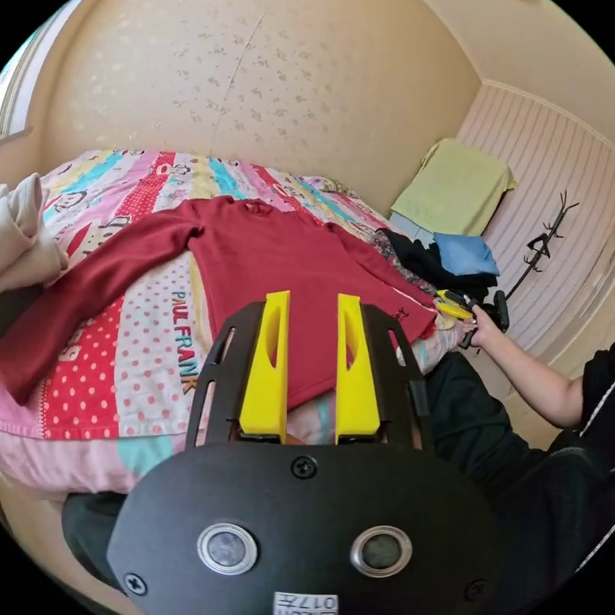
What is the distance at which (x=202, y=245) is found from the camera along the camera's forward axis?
41.2 cm

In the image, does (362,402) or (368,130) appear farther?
(368,130)

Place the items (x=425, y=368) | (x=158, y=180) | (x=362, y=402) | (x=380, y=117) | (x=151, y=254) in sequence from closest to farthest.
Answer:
1. (x=362, y=402)
2. (x=151, y=254)
3. (x=425, y=368)
4. (x=158, y=180)
5. (x=380, y=117)

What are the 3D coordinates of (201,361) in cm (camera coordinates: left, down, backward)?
(13.6, 6.9, -25.2)

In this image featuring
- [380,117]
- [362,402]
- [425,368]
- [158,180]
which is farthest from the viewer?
[380,117]

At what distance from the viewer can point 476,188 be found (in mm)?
1601

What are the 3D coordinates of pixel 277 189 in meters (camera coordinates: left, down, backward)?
(0.180, -0.692, -1.145)

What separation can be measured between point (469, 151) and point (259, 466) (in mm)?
2929

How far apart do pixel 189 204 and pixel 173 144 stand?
112.5 cm

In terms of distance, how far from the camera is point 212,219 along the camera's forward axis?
1.666ft

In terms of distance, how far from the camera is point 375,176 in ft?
6.341

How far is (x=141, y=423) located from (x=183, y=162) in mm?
1341

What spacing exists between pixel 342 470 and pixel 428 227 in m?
2.550

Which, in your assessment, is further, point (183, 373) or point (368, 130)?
point (368, 130)

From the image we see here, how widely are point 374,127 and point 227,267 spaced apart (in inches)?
82.04

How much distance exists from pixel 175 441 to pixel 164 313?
0.178 metres

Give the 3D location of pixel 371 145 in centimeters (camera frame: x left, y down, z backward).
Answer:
(-59.9, -153.8, -164.9)

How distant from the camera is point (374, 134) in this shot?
1.566 m

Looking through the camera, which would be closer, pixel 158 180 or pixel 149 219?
pixel 149 219

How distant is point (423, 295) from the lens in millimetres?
647

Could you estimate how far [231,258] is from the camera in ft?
1.374

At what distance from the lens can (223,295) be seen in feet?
1.120

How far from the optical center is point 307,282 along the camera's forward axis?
45.6cm
